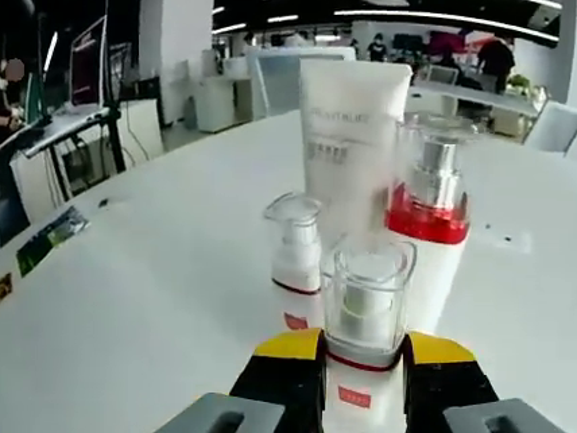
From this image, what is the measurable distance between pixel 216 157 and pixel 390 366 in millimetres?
552

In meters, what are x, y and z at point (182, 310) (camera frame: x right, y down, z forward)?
(-0.098, 0.083, 0.235)

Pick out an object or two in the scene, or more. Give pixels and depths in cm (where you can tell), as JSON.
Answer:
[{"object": "pump bottle", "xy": [433, 208], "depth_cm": 10.5}, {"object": "small clear-capped bottle", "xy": [366, 306]}, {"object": "smaller clear-capped bottle", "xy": [295, 252]}, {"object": "white tube", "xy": [351, 147], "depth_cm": 12.5}]

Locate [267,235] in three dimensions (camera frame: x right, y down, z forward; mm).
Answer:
(-24, 21, 326)

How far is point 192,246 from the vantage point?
317 millimetres

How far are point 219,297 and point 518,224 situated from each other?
0.375 metres

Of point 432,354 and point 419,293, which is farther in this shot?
point 419,293

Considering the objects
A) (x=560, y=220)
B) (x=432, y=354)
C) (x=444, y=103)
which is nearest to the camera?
(x=432, y=354)

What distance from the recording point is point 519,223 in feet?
0.961

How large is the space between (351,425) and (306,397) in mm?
113

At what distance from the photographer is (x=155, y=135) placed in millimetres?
1889

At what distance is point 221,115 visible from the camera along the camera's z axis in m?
3.572

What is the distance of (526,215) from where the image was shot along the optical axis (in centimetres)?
30.9

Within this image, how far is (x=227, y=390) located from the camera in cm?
16.9

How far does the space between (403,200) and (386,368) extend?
7.0cm

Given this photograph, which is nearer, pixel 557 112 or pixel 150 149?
pixel 557 112

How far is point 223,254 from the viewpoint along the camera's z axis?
301 millimetres

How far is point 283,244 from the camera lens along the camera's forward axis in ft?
0.436
